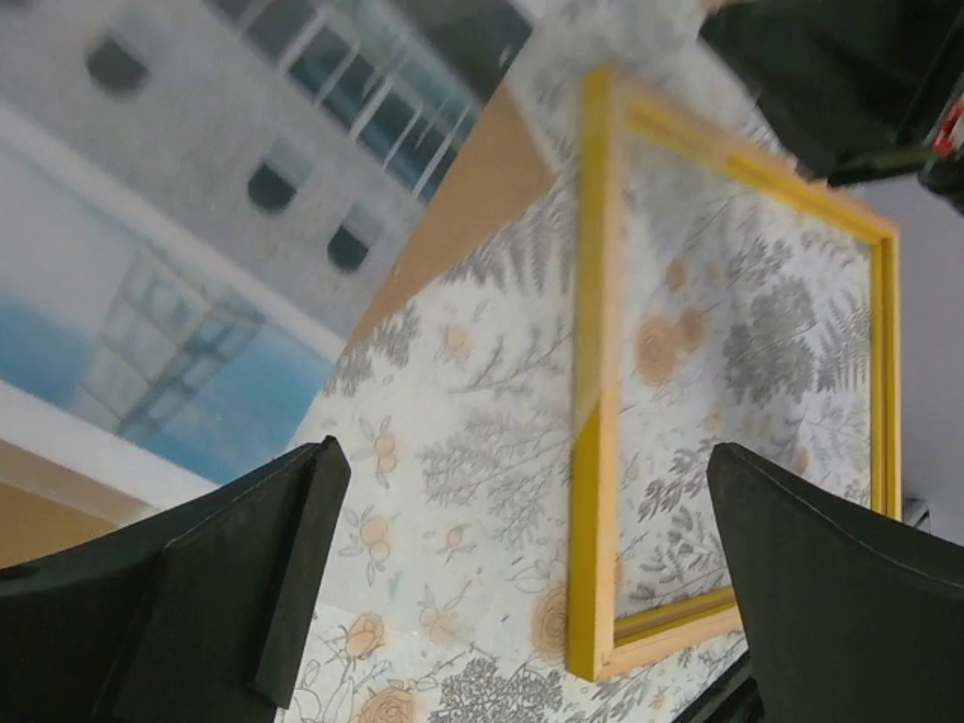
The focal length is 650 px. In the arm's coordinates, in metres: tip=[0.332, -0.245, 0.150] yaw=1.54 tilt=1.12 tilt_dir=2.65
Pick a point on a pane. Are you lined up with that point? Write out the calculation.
Pane: at (270, 36)
Where the gripper would land if lowered straight down: (286, 433)
Error right in the picture ~ -0.014 m
Error up in the picture ~ 0.153 m
Picture right, in the arm's axes = (cos(yaw), sin(yaw)) = (cos(1.54), sin(1.54)) = (0.031, 1.000)
Picture up, in the arm's axes = (-sin(yaw), cos(yaw)) = (-1.000, 0.031)
Move = error right * picture right + error up * picture up = -0.014 * (0.031, 1.000) + 0.153 * (-1.000, 0.031) = (-0.153, -0.009) m
Goal = tip + move = (0.332, -0.245) + (-0.153, -0.009) = (0.179, -0.254) m
Distance to move = sqrt((-0.153)**2 + (-0.009)**2) = 0.153 m
Lined up (within 0.02 m)? 0.153 >= 0.02, so no
